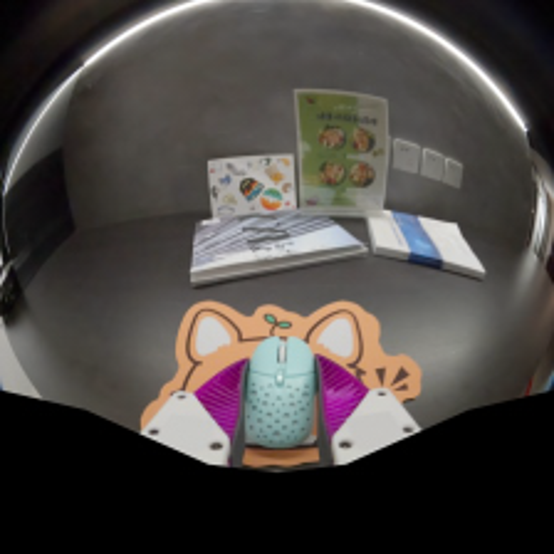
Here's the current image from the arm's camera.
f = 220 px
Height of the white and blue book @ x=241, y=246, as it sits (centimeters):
2.4
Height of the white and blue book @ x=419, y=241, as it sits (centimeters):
2.9
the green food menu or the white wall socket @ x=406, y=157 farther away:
white wall socket
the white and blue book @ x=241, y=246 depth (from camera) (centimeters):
37.7
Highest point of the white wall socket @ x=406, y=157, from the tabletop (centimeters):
22.5
